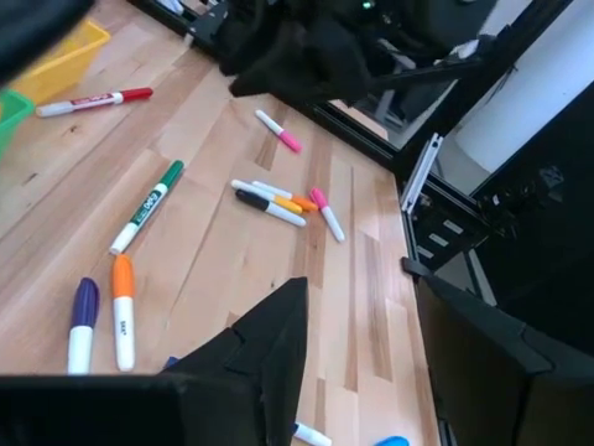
Input: In this image, how far are the gripper's fingertips from the green-capped marker near <167, 181>? Report lengths in centimeters. Round it.
Output: Approximately 32 cm
Input: Find the left/right offset of the orange marker near <123, 265> relative to the tips of the gripper. Report lengths in centimeters. Round it.
Output: Left by 16 cm
Input: How far forward along the approach axis does the orange marker near <123, 265> sit relative to the gripper's fingertips? Report lengths in centimeters. Round it.
Output: Approximately 17 cm
